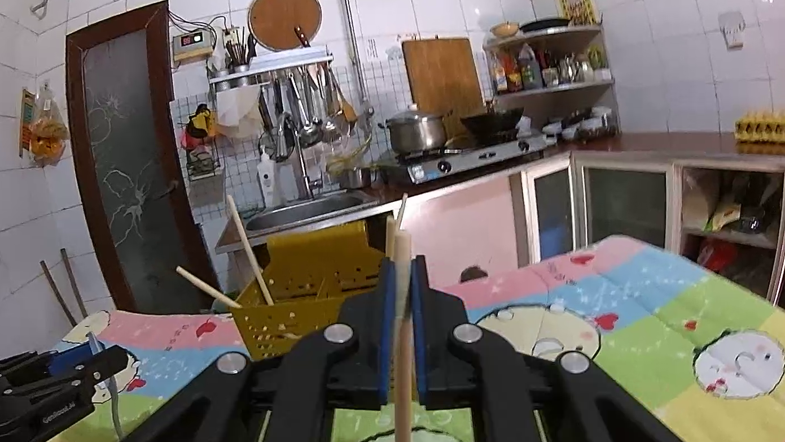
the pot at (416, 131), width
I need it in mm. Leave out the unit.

233

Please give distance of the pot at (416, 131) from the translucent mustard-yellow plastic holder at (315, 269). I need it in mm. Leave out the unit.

1116

